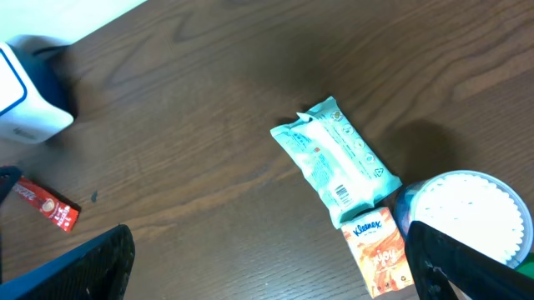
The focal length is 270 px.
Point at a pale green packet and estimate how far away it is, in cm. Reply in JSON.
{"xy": [353, 182], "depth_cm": 29.1}
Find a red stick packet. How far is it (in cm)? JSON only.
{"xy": [56, 211], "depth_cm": 39.6}
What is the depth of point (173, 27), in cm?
41.2
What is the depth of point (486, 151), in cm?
28.5
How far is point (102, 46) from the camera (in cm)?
43.9
